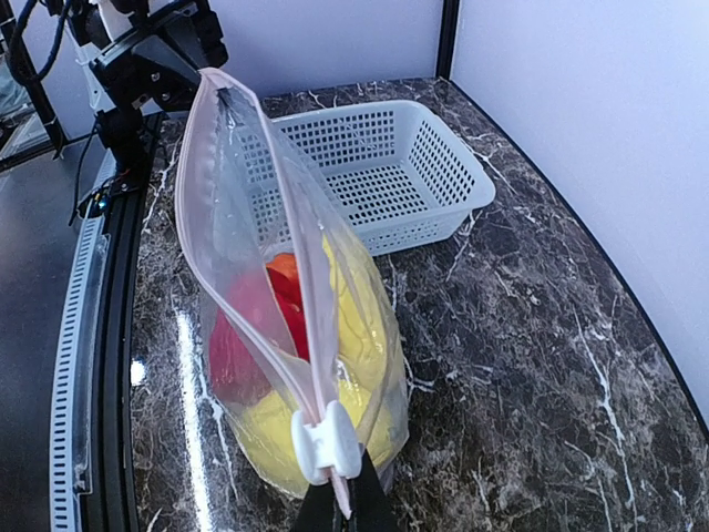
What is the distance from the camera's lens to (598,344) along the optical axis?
1.378ft

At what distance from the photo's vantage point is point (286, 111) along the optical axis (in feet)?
2.507

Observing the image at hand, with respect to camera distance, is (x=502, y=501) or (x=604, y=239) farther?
(x=604, y=239)

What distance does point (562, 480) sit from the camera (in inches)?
12.69

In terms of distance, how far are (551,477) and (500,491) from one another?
0.206 feet

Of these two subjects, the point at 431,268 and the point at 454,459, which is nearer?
the point at 454,459

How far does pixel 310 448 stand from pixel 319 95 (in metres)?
0.846

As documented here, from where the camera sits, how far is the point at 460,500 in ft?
1.058

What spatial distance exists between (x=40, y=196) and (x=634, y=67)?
3.646 ft

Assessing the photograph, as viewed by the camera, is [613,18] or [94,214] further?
[94,214]

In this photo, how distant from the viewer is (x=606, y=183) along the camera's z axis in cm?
50.3

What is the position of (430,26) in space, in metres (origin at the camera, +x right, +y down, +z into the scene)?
(0.218, -0.608, 0.813)

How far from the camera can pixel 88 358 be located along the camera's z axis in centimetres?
41.6

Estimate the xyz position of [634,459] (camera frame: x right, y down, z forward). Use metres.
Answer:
(0.348, 0.231, 0.322)

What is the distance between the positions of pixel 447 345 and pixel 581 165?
0.408 meters

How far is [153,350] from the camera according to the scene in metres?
0.429

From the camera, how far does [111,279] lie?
19.46 inches
